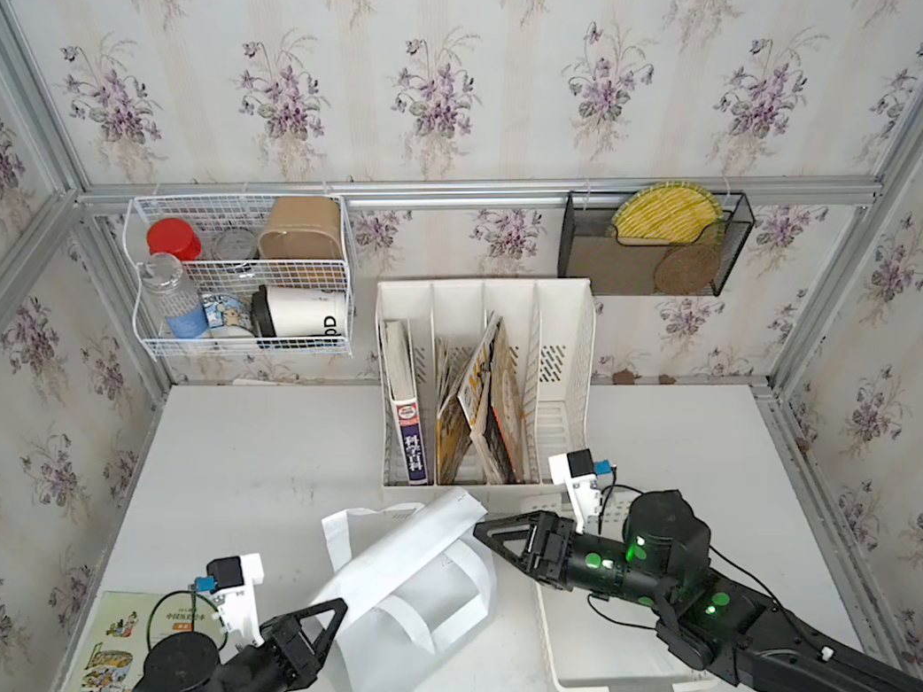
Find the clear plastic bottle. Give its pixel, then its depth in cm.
(174, 303), 92.9 cm
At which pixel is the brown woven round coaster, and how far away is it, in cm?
(679, 269), 98.8 cm
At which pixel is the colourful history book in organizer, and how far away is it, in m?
(505, 438), 0.963 m
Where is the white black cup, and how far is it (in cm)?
(280, 312), 95.1 cm
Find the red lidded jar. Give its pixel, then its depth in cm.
(175, 236), 93.0 cm
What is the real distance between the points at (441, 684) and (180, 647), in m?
0.435
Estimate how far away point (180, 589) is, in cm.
61.0
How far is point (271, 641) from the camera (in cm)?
60.4
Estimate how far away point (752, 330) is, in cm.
119.2
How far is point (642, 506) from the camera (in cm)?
58.8
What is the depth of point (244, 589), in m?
0.629
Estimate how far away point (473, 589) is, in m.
0.733
